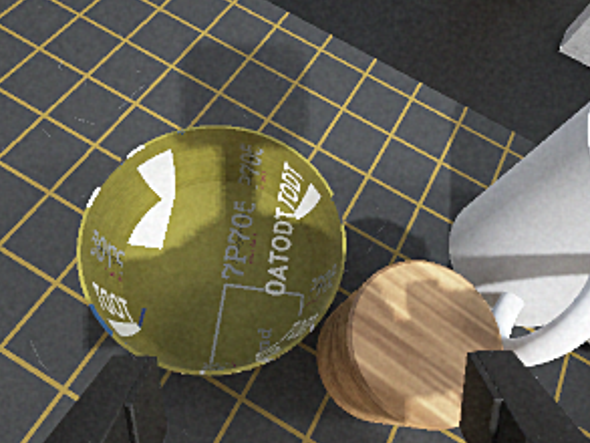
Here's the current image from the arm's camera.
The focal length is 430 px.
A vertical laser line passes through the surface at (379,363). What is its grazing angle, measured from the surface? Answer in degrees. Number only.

90

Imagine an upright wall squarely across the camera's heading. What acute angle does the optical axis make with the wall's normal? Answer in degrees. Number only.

67

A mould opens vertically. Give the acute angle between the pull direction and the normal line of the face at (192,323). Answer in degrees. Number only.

0

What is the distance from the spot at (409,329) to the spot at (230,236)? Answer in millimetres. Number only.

98

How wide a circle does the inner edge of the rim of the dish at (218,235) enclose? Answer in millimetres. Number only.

97

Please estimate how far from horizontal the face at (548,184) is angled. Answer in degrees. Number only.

90

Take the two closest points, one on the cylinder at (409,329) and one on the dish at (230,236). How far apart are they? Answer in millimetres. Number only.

5

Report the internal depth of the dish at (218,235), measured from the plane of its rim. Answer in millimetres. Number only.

39

